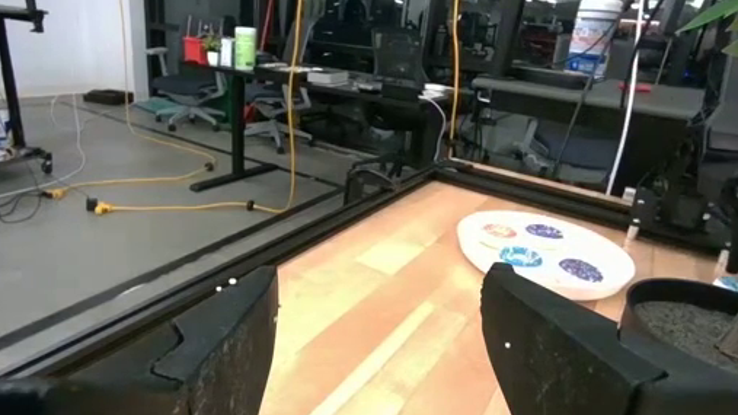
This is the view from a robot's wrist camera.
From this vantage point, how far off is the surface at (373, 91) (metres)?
2.17 m
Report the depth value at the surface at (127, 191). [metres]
2.78 m
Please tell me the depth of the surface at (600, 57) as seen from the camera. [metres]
1.32 m
